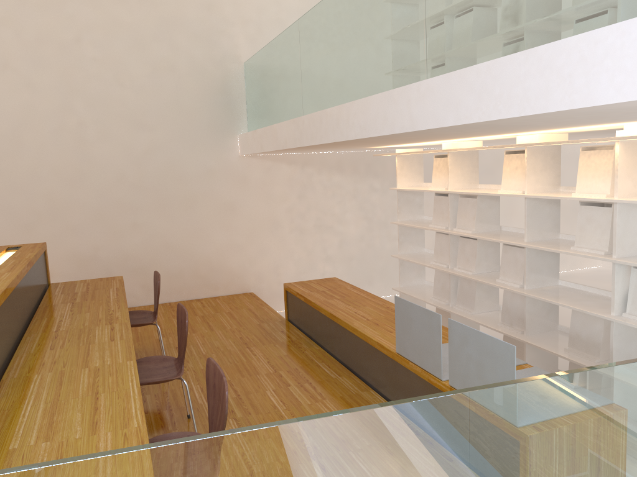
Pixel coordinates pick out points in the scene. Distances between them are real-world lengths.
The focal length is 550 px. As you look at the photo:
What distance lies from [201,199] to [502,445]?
15.9 feet

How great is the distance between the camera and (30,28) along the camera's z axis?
524 centimetres

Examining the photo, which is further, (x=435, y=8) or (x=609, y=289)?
(x=609, y=289)

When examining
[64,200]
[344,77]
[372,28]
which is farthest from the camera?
[64,200]

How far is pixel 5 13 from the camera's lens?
16.9 ft

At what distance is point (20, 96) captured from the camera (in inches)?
208

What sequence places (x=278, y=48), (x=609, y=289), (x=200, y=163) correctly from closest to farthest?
(x=278, y=48) < (x=200, y=163) < (x=609, y=289)

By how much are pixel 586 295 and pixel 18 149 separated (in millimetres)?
5083

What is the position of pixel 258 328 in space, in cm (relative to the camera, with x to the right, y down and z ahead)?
(-53, 80, 486)

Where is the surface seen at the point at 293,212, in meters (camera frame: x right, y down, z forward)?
(-0.29, -0.30, 6.37)

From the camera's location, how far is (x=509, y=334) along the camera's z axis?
12.7 ft

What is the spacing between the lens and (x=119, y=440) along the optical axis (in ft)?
5.52

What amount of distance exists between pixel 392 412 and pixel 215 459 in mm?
475

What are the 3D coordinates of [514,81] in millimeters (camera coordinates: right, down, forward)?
(697, -562, 1966)

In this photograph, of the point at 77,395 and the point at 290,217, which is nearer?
the point at 77,395

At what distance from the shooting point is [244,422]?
3.08 metres

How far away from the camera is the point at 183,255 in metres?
5.98

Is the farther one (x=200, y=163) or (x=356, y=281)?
(x=356, y=281)

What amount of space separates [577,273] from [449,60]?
6.24 m

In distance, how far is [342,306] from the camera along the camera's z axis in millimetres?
4183

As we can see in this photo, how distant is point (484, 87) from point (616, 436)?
1.30 metres

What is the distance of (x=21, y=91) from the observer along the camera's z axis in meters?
5.27

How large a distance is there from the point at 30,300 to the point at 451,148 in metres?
3.23
